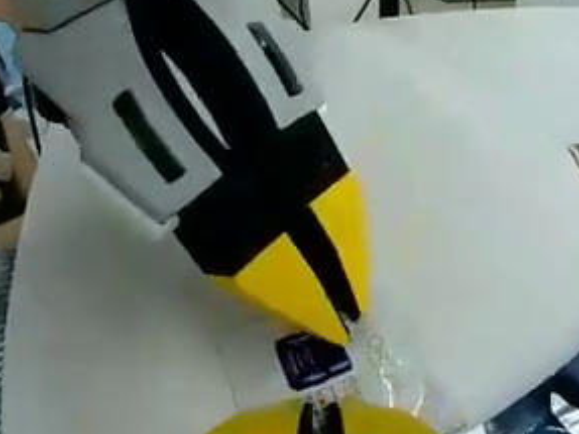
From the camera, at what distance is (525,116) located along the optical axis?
0.793 feet

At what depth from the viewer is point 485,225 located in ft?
0.571

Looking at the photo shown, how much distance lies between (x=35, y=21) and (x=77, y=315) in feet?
0.401

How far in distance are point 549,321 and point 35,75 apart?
0.181 m

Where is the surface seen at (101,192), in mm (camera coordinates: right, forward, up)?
(-107, 227, 14)

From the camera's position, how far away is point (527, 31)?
1.249 ft

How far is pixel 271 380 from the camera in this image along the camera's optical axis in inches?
5.23

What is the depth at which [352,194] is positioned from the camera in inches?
5.39

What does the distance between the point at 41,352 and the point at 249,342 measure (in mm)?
90

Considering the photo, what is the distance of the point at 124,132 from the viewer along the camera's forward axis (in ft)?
0.328

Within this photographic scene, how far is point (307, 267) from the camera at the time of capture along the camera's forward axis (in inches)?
4.84

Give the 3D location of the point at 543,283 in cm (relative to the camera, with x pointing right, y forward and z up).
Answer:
(10.0, 14.5, -2.7)

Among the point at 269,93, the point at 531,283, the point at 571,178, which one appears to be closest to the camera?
the point at 269,93

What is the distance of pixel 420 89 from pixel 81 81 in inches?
9.42

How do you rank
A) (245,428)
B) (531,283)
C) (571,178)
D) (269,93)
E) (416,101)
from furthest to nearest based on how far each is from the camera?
(416,101) → (571,178) → (531,283) → (269,93) → (245,428)

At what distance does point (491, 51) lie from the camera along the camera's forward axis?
1.092 ft

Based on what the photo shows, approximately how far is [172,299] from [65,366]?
0.172 ft

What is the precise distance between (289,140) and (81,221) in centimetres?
14.2

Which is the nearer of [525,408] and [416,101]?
[525,408]

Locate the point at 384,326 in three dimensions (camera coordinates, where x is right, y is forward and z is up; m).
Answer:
(0.033, 0.144, -0.038)

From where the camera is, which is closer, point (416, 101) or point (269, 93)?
point (269, 93)

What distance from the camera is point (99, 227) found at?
20.4 cm

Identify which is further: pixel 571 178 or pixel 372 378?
pixel 571 178
